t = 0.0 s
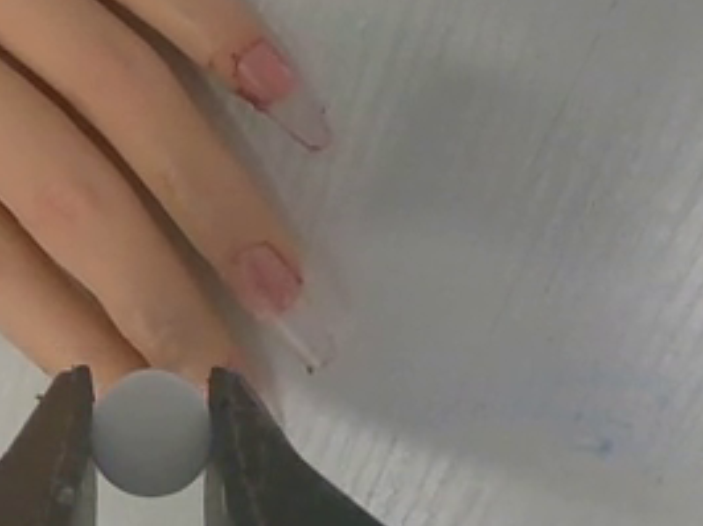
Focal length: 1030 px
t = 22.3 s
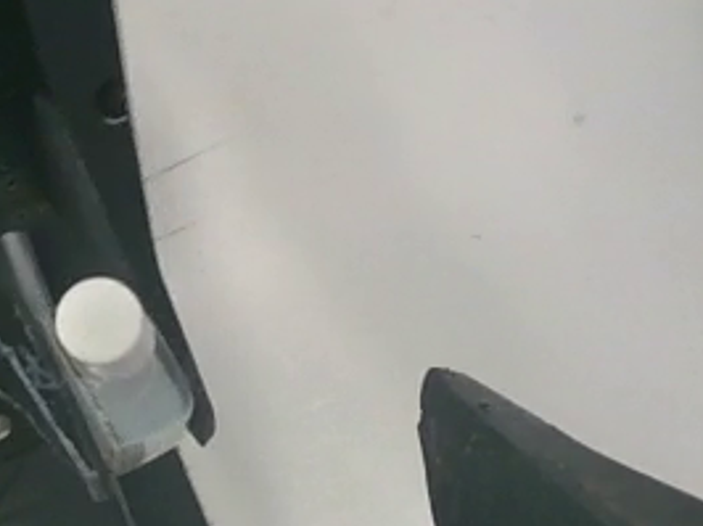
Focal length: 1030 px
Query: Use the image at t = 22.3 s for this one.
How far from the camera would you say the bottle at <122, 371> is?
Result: Maybe 17.8 cm.
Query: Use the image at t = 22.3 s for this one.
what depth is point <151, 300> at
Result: Around 22.4 cm.
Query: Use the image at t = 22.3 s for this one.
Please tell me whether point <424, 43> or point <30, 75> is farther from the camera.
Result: Point <424, 43> is further away.
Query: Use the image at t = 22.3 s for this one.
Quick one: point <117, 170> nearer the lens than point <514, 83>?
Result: yes
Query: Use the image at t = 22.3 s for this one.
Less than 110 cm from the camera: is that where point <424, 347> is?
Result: yes
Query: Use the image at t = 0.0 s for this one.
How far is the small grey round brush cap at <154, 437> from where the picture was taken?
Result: 13.0 cm.
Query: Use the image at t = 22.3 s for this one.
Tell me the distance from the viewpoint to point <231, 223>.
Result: Estimated at 57.9 cm.
